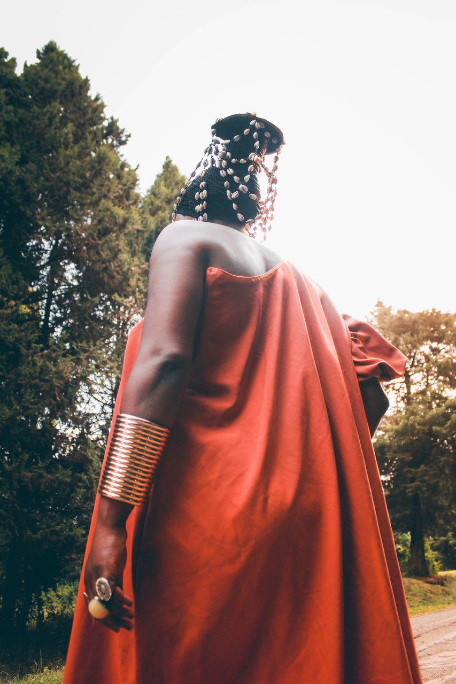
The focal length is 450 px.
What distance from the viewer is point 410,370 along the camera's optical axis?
65.3 feet

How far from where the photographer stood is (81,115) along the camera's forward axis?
1201 centimetres

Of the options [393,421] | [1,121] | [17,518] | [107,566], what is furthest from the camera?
[393,421]

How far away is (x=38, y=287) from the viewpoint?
35.4 ft

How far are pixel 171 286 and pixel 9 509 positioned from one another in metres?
8.87

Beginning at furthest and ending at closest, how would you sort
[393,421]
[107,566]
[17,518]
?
[393,421], [17,518], [107,566]

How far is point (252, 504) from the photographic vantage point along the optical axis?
1.09 m

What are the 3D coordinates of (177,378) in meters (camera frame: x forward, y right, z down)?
(1.15, -0.13, 0.09)

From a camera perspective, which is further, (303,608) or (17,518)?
(17,518)

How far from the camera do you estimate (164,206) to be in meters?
15.2

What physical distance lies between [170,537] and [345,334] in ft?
2.99

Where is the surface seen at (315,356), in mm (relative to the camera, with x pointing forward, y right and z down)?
(1444, 283, 46)

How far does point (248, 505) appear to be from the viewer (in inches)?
42.8

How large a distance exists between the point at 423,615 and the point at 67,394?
8.84m

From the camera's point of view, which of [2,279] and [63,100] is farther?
[63,100]

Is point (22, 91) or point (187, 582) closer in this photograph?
point (187, 582)

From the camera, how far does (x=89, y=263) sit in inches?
442

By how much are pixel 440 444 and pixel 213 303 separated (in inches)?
762

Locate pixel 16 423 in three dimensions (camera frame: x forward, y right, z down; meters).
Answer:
(8.77, -4.14, 1.60)

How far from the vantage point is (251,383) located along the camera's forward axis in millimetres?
1313

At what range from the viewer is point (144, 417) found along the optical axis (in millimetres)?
1113

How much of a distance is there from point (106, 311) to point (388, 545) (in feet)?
34.9

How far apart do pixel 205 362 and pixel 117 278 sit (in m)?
10.7
